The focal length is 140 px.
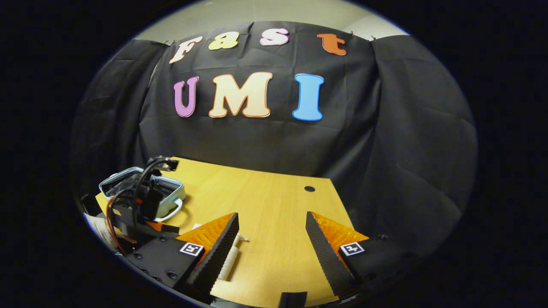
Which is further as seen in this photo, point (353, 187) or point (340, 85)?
point (353, 187)

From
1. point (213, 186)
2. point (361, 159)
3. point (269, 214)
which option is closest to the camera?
point (269, 214)

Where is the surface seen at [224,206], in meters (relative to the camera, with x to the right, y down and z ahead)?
(-0.189, 0.209, 0.466)

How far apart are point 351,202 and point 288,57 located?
1.241 meters

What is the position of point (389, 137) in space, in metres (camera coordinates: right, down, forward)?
(0.688, -0.141, 0.579)

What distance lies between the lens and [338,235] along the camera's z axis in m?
0.090

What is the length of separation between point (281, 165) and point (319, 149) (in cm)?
25.2

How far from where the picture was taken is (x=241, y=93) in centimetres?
70.8

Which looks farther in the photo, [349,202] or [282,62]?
[349,202]

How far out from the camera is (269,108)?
72.9 cm

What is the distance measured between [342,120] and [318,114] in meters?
0.153

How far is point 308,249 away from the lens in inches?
11.73

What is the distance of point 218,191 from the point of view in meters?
0.565

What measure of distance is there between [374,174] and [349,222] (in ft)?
1.653

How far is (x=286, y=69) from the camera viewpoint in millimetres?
647

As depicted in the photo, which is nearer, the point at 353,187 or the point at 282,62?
the point at 282,62

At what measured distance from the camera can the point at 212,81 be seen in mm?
687

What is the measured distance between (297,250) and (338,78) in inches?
37.65

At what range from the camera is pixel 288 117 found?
2.411ft

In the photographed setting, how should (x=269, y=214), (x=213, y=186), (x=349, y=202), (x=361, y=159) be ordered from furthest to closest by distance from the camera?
(x=349, y=202) → (x=361, y=159) → (x=213, y=186) → (x=269, y=214)

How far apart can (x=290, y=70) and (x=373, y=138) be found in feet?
2.358

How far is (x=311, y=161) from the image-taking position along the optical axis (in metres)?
0.804

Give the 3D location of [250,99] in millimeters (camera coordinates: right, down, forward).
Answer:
(-134, -388, 720)
